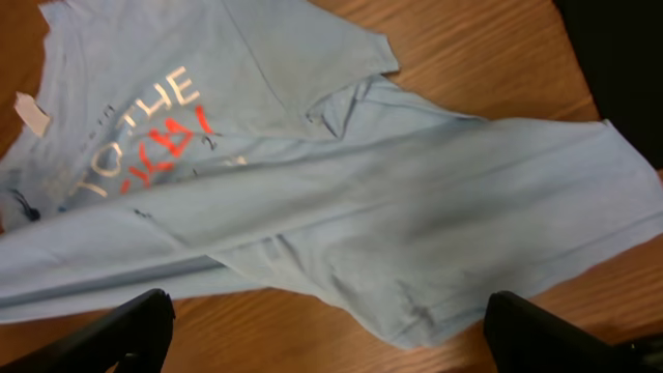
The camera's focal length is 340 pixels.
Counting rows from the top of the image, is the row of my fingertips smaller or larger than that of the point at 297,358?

smaller

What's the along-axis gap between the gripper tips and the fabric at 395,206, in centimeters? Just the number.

19.5

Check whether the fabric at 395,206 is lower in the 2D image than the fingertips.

no

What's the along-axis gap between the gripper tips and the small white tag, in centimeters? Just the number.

29.2

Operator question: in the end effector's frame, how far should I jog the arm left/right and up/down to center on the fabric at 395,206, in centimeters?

right by 5.8, down by 7.2

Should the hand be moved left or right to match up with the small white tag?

left

